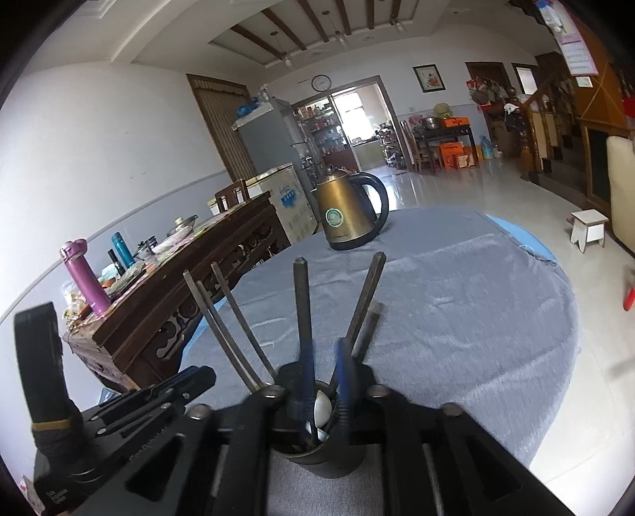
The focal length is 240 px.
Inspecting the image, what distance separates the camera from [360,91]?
3515mm

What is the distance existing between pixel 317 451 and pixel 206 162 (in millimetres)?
2616

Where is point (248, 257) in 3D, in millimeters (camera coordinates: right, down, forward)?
(-278, -85, 894)

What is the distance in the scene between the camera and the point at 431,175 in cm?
333.8

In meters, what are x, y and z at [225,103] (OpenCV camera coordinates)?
(-1.288, -2.368, 2.453)

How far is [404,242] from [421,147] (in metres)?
4.043

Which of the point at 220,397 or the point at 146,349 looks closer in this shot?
the point at 220,397

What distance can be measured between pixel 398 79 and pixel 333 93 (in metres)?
1.252

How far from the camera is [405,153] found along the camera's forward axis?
389.9cm

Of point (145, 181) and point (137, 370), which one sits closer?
point (137, 370)

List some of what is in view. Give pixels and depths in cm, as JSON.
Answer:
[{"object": "white spoon", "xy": [322, 409], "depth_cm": 16.4}, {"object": "dark round holder cup", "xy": [318, 457], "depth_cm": 15.3}]

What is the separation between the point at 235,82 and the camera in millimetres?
2731

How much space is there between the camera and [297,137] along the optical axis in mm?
2934

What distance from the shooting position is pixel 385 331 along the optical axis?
0.364 metres

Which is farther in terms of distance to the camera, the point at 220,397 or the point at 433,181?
the point at 433,181

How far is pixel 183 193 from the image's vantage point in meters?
1.774

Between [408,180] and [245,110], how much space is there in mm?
2634

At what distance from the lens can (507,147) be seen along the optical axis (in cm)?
297.4
